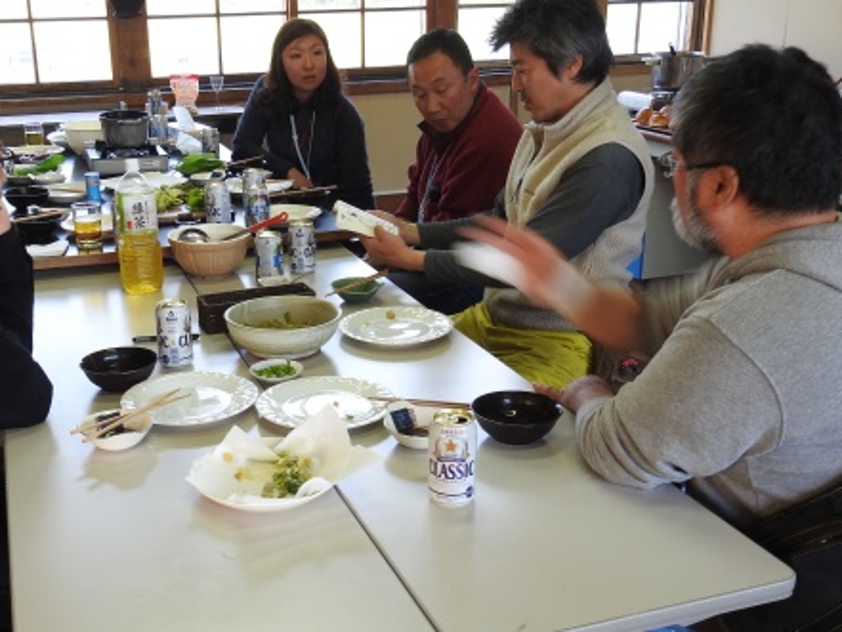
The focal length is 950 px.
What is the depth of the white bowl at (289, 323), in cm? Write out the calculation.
Edge pixels: (225, 323), (338, 323)
Real span ≈ 22.2 cm
Span in pixels = 338 − 225 = 113 px
Distance from the camera = focal length × real span / span in pixels = 950 × 22.2 / 113 = 186.6 cm
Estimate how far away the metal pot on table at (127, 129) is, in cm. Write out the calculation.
Edge pixels: (101, 128), (149, 128)
Real span ≈ 18.6 cm
Span in pixels = 149 − 101 = 48 px
Distance from the camera = focal length × real span / span in pixels = 950 × 18.6 / 48 = 368.1 cm
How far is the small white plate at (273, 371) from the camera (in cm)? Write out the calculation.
Edge pixels: (252, 376), (302, 365)
Real span ≈ 9.3 cm
Span in pixels = √((302 − 252)² + (376 − 365)²) = 51 px
Distance from the camera = focal length × real span / span in pixels = 950 × 9.3 / 51 = 173.2 cm
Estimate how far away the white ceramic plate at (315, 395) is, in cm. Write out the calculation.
Edge pixels: (255, 403), (385, 403)
Real span ≈ 22.1 cm
Span in pixels = 385 − 255 = 130 px
Distance from the camera = focal length × real span / span in pixels = 950 × 22.1 / 130 = 161.5 cm
